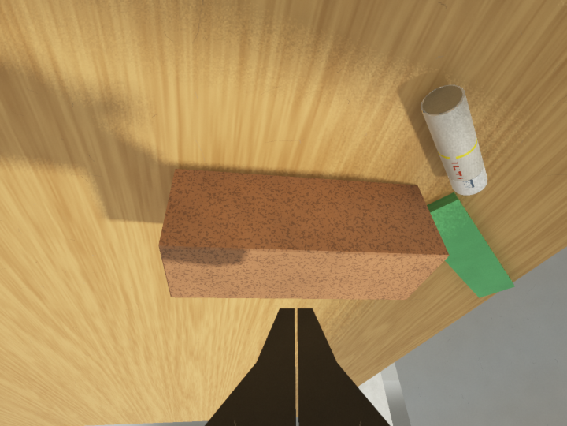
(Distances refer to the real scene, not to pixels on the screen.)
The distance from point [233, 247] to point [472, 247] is 0.193m.
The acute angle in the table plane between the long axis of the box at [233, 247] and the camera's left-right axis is 9°.
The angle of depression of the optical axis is 40°.
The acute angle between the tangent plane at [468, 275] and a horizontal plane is 0°.
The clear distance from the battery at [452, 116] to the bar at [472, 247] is 0.016m.
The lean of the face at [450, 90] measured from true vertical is 1°.
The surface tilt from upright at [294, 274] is 90°.
